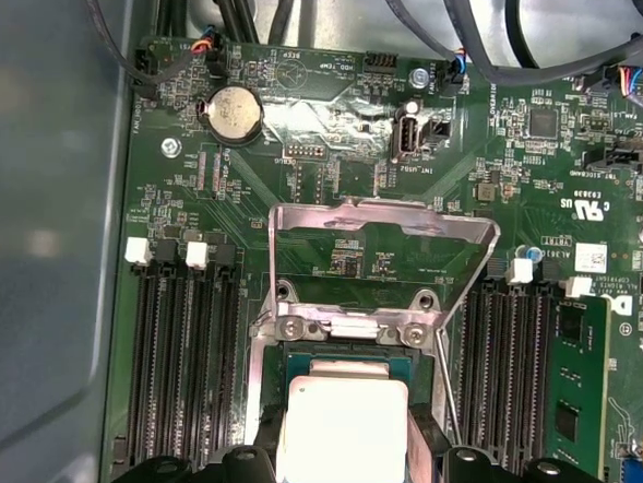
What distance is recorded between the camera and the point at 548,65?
18.7 centimetres

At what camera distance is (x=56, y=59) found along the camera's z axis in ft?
0.39

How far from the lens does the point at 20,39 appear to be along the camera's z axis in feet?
0.34

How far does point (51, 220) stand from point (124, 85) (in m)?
0.07

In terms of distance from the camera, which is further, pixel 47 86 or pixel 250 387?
pixel 250 387

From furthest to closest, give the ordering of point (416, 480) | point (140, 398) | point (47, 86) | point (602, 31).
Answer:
point (602, 31) > point (140, 398) > point (416, 480) > point (47, 86)

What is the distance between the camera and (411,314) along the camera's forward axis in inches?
6.29

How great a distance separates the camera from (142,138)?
0.17 metres

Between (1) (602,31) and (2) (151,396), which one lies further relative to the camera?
(1) (602,31)

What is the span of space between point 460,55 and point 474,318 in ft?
0.32

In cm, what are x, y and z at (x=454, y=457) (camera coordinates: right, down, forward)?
(3.3, 5.3, 10.6)

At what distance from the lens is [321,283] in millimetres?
167

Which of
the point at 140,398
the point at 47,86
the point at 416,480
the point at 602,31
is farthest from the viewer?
the point at 602,31

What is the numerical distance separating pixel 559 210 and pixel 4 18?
0.19 metres

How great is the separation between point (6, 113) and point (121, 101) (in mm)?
63

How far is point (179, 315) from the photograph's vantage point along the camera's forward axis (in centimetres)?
16.1

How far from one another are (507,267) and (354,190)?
0.07 metres

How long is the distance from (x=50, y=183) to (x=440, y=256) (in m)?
0.13

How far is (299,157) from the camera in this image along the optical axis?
16.8 centimetres

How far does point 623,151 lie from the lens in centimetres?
16.2

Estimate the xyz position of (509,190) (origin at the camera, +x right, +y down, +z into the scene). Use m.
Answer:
(0.074, -0.020, 0.171)

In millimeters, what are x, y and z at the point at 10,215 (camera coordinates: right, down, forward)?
(-77, -6, 106)
